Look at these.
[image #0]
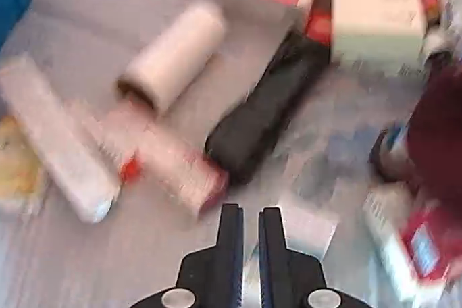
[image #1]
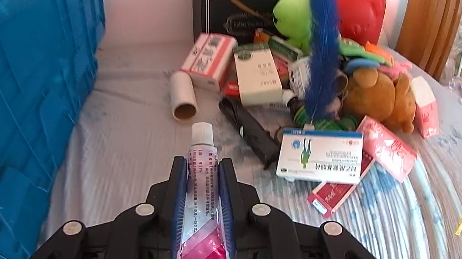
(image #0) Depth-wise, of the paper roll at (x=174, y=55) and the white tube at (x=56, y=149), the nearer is the white tube.
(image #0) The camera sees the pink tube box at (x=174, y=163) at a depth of 0.281 metres.
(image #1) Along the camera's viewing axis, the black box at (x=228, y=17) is 0.539 metres out.
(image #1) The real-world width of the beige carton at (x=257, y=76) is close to 0.075 metres.
